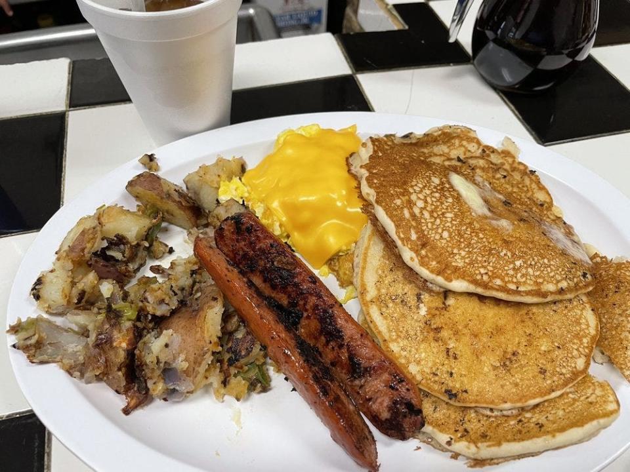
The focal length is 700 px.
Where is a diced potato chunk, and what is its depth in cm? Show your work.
Pixel: (165, 198)
Endpoints: (132, 178), (197, 219)
Size in the image = sqrt((197 - 132)**2 + (219 - 178)**2) = 77 px
Physical size ~ 3.6 cm
Depth = focal length * physical size / size in the image = 700 * 3.6 / 77 = 32.7 cm
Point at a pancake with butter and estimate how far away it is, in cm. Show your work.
Pixel: (470, 217)
Endpoints: (360, 148), (588, 290)
Size in the image = sqrt((588 - 360)**2 + (290 - 148)**2) = 269 px
Physical size ~ 12.0 cm
Depth = focal length * physical size / size in the image = 700 * 12.0 / 269 = 31.2 cm
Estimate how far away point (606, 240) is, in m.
0.33
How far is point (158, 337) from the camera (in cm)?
28.2
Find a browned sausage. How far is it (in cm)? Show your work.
Pixel: (325, 326)
Endpoints: (226, 218), (417, 431)
Size in the image = sqrt((417 - 226)**2 + (431 - 218)**2) = 286 px
Physical size ~ 11.3 cm
Depth = focal length * physical size / size in the image = 700 * 11.3 / 286 = 27.7 cm
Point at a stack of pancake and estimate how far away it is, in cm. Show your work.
Pixel: (482, 294)
Endpoints: (403, 136), (556, 446)
Size in the image = sqrt((556 - 403)**2 + (446 - 136)**2) = 346 px
Physical size ~ 14.6 cm
Depth = focal length * physical size / size in the image = 700 * 14.6 / 346 = 29.5 cm
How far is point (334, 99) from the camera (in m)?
0.42
